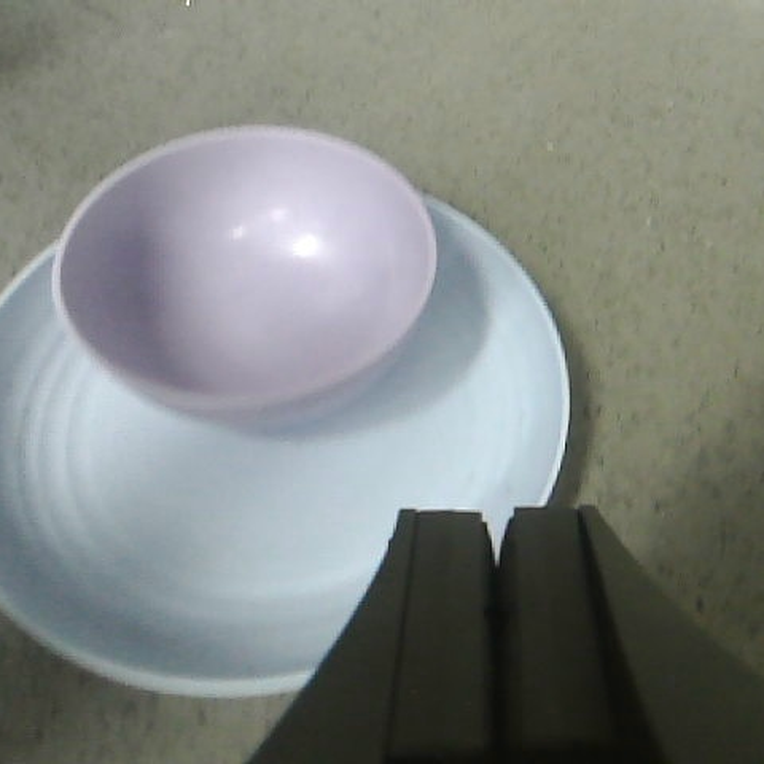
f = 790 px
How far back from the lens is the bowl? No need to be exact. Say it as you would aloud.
Thirty-five centimetres
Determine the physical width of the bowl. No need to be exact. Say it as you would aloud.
Thirteen centimetres
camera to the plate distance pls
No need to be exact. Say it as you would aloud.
Twenty-eight centimetres
